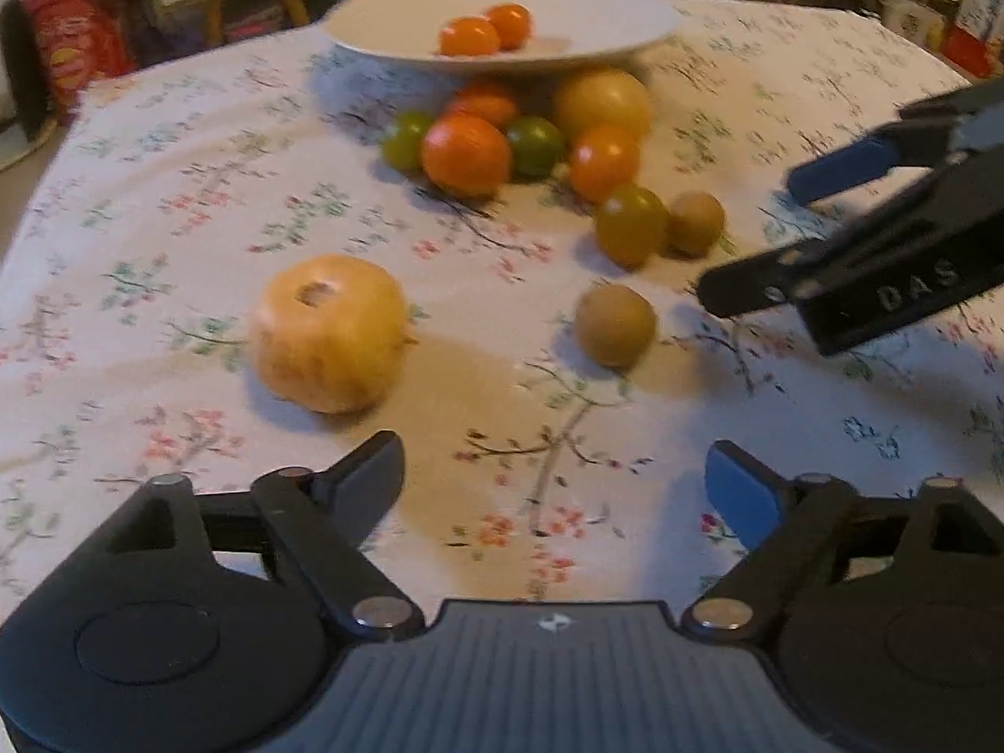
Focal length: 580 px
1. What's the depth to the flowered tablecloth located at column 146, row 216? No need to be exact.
22 cm
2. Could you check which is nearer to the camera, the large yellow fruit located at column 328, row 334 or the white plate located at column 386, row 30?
the large yellow fruit
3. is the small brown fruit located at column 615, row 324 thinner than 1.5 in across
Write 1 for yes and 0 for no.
1
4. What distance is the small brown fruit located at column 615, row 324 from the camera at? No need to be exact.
18 cm
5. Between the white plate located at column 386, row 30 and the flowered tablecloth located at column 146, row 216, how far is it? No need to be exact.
18 cm
